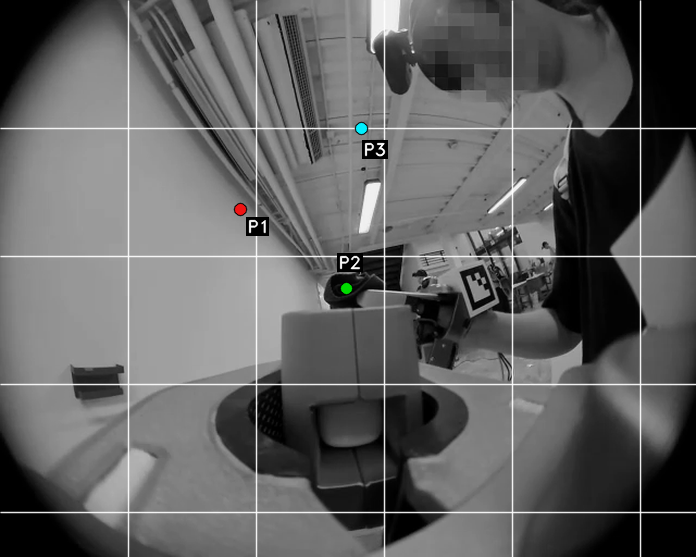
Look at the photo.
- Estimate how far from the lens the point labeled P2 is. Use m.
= 0.21
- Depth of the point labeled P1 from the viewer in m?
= 1.37
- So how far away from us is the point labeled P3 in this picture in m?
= 1.35
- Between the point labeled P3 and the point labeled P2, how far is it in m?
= 1.92
